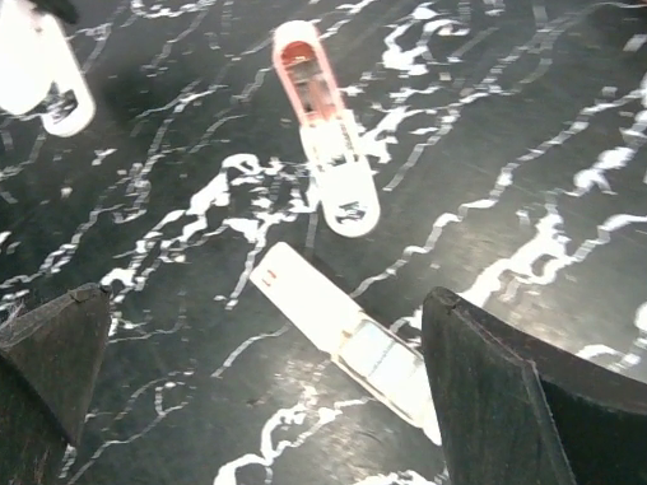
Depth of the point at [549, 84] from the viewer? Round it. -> 29 cm
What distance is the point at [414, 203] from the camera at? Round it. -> 30 cm
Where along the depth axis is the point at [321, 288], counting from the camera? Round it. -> 28 cm
